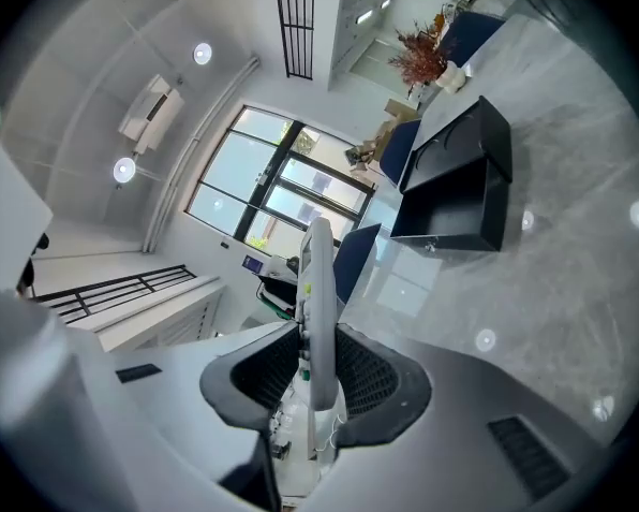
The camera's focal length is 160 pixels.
(1) checking depth order, the remote seen at (320, 297) or the box seen at (459, 178) nearer the camera?
Solution: The remote is closer to the camera.
(2) the depth at the spot at (238, 172)?
Solution: Roughly 11.6 ft.
(3) how far away is the spot at (203, 159) from the camera in this shot
Solution: About 10.6 ft.
(4) So how far away from us is the spot at (197, 222) in this picture?
Solution: Close to 11.4 ft.
(5) Is the camera more than 6 ft away from the spot at (307, 134)? Reply YES or NO.
Solution: YES
(6) How far is the spot at (218, 295) from where the picture was taken?
Solution: It's 12.1 ft away.
